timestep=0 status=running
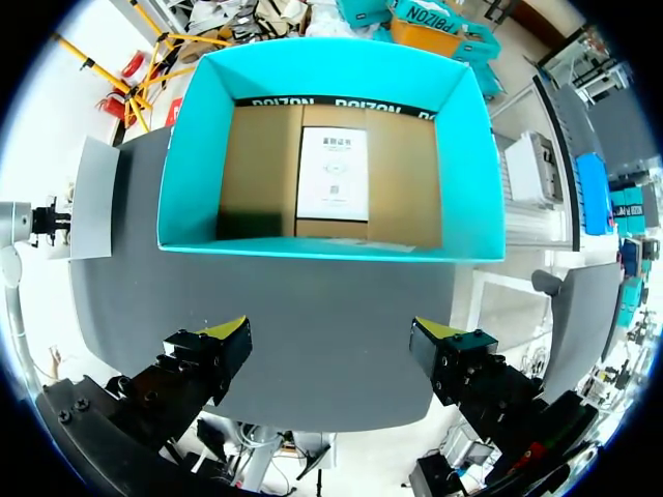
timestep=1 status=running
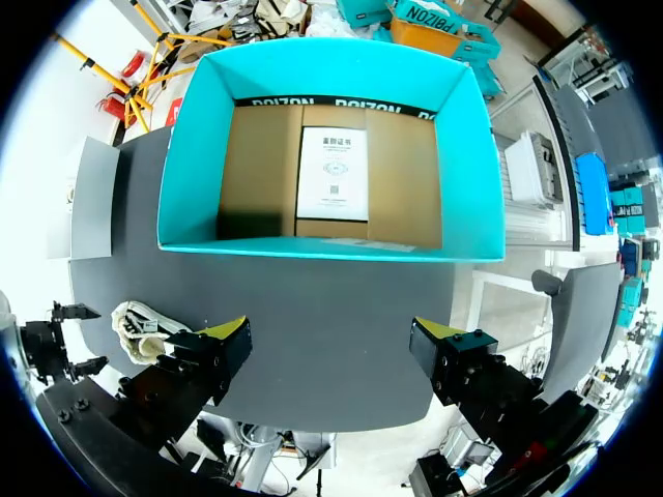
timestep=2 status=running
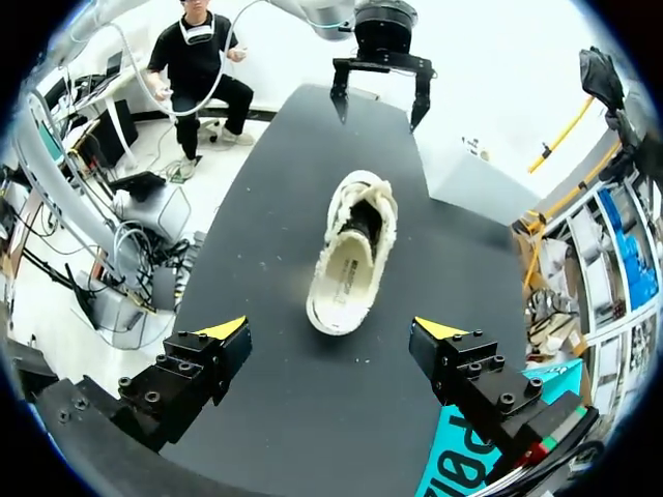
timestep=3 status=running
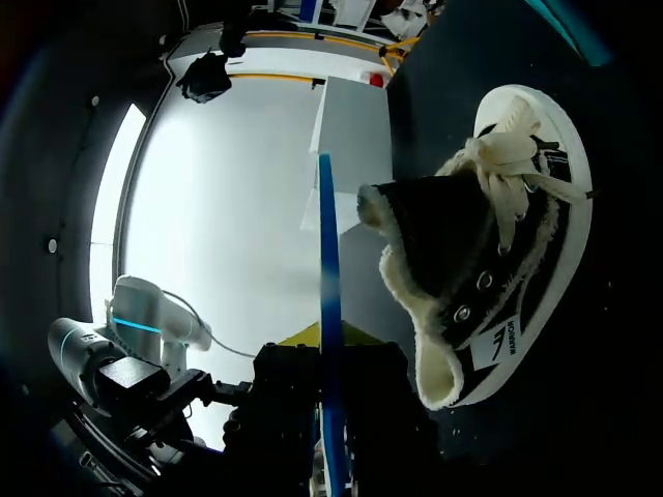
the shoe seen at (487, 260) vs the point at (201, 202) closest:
The shoe seen at (487, 260).
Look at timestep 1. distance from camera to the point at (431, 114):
0.321 metres.
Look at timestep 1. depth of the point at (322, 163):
0.344 metres.
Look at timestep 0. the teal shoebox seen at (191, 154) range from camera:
0.234 metres.
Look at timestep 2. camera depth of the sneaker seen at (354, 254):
0.302 metres.
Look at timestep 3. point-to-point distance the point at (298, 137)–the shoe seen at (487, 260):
1.829 metres.
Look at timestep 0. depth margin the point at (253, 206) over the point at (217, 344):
0.269 metres.
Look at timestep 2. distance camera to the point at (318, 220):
0.347 metres.
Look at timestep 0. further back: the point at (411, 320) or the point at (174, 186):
The point at (411, 320).
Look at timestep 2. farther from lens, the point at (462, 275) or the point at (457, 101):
The point at (457, 101).
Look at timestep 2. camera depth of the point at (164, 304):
0.742 metres.
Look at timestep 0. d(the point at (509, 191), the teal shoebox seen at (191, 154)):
1.549 metres.
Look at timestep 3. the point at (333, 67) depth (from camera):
1.625 metres.
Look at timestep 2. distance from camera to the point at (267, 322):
0.262 metres.
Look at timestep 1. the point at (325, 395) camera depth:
0.352 metres.
